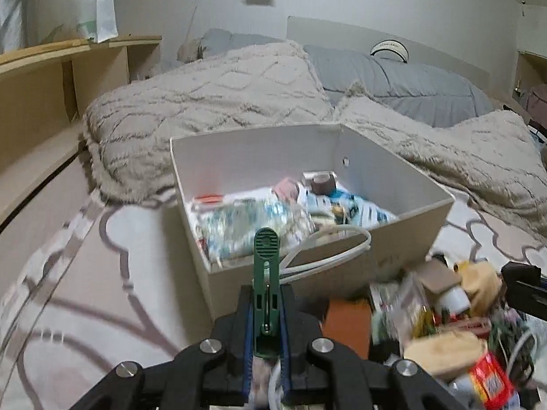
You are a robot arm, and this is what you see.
Query: Determine the physical width of the green plastic clothespin at <267, 291>. Measure in centimetres. Digits only.
Result: 1.1
Query: How far back from the lens is the green plastic clothespin at <267, 291> in centimetres? Digits only.
Result: 11.6
Query: Roughly how far is the white box at <247, 159> from the green plastic clothespin at <267, 291> in the actual scene in centimetres? Digits only.
Result: 34.6
